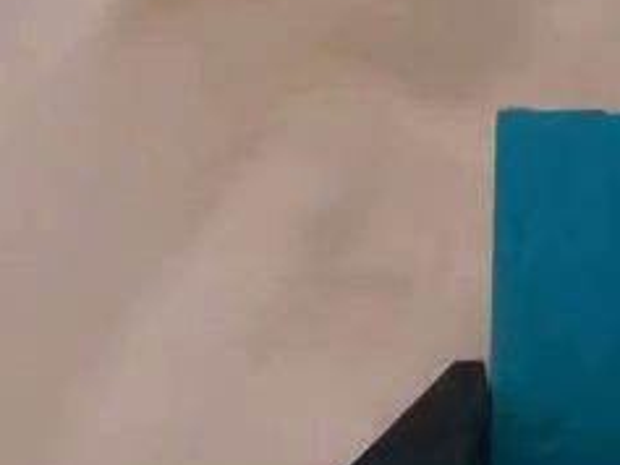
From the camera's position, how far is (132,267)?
18.0 centimetres

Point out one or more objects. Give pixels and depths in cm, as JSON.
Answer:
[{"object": "blue bar", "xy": [589, 395], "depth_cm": 8.7}]

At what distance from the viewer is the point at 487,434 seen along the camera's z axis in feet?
0.284

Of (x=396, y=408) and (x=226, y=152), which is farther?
(x=226, y=152)

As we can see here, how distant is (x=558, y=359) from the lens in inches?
3.50

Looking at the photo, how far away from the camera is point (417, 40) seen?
0.593 ft

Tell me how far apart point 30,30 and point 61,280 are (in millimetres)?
56

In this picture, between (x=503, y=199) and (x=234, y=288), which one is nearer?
(x=503, y=199)

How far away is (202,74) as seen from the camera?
0.188 meters

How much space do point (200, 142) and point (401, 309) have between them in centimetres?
5.5

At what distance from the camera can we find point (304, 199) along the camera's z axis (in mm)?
177

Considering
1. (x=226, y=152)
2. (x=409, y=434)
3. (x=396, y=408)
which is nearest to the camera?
(x=409, y=434)

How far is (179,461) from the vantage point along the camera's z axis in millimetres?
168

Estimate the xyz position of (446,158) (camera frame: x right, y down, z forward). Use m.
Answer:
(0.028, -0.015, 0.173)

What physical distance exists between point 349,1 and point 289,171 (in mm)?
40

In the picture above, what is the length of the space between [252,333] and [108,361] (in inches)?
1.11

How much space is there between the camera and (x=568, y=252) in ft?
0.304

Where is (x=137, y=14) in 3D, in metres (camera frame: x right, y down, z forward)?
(-0.035, -0.046, 0.195)
